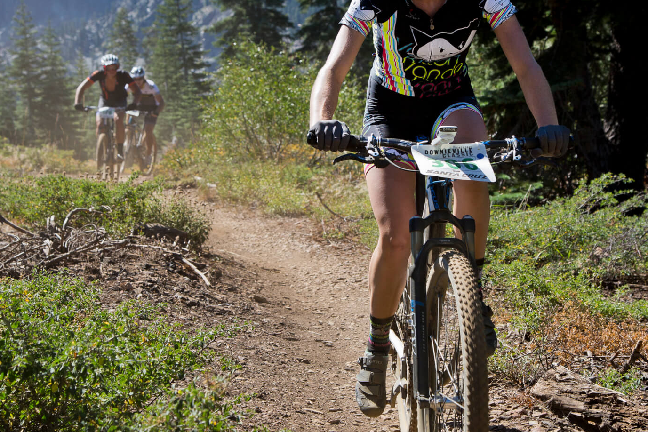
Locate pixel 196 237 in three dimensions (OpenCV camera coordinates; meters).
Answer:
(-1.42, 0.23, 6.68)

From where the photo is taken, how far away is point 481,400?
6.76ft

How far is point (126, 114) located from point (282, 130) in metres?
3.24

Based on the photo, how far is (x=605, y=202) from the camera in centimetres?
651

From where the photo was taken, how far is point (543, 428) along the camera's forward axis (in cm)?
312

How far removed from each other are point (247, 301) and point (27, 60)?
2481 inches

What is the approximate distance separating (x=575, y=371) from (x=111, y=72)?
1020 cm

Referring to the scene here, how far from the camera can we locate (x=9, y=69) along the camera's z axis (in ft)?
207

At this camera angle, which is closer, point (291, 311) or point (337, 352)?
point (337, 352)

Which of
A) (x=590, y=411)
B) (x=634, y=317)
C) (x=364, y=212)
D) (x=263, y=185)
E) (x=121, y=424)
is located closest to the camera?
(x=121, y=424)

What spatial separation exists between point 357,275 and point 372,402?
406 centimetres

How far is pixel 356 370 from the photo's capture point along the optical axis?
14.5 ft

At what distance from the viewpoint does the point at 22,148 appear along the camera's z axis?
625 inches

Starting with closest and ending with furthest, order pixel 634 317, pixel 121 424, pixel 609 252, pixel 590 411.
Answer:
pixel 121 424 < pixel 590 411 < pixel 634 317 < pixel 609 252

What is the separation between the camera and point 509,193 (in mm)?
7821

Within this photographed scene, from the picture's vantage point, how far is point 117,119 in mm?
11764

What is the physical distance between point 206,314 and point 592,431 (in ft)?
9.75

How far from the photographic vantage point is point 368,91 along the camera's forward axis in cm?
329

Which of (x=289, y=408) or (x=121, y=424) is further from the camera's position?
(x=289, y=408)

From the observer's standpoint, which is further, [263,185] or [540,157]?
[263,185]

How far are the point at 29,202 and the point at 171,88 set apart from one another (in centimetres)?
4871

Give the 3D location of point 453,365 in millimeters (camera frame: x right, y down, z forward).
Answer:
(526, 601, 2414)

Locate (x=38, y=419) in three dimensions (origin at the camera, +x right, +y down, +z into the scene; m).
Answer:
(-1.06, 0.76, 2.30)
